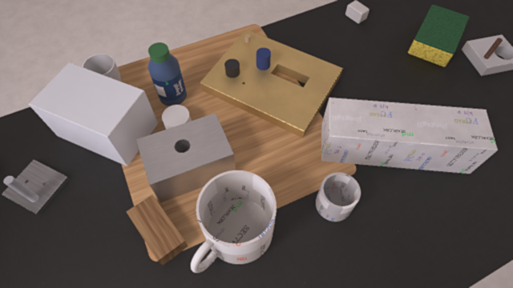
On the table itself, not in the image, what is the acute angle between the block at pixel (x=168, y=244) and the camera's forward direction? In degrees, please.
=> 39
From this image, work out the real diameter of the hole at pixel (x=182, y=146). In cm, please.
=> 2.2
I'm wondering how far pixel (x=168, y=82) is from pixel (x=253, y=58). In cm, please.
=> 16.6
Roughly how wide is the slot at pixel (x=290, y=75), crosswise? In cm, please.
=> 2.6
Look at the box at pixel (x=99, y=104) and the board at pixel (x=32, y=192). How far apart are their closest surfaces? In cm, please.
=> 5.1
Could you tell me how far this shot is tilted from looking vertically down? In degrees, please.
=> 31
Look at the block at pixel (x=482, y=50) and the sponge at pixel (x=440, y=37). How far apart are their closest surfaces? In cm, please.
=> 1.5
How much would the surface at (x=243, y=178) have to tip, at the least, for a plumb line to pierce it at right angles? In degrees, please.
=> 90
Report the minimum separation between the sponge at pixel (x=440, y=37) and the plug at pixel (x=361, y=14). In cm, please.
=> 10.2
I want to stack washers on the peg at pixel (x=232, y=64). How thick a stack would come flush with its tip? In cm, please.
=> 2.1
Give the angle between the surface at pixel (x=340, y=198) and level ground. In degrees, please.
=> 0
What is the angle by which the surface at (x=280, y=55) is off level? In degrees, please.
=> 0
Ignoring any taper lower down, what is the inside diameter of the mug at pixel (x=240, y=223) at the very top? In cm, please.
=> 8.8
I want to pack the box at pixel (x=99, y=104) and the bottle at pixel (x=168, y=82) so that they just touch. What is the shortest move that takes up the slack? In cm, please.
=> 3.8
